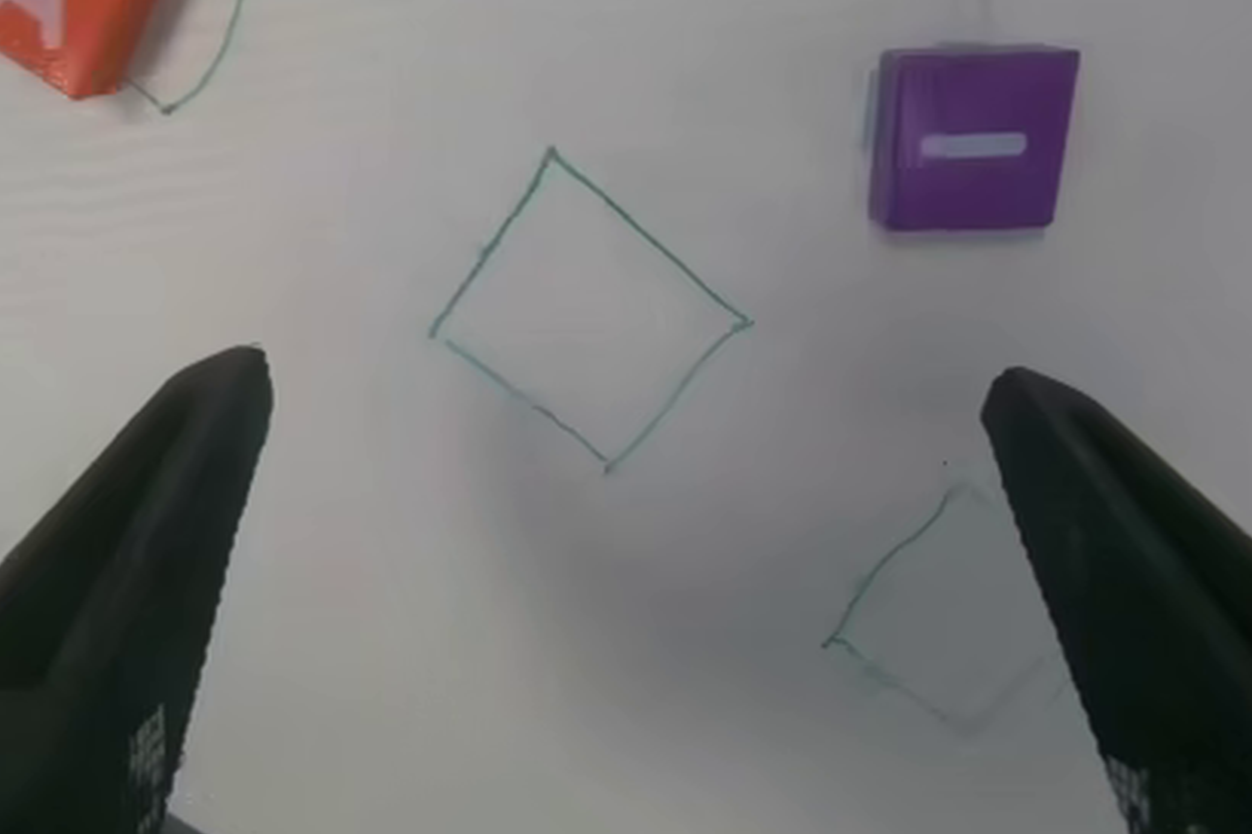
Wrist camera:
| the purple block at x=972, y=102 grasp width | 1.2 in |
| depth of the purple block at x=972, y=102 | 6.5 in |
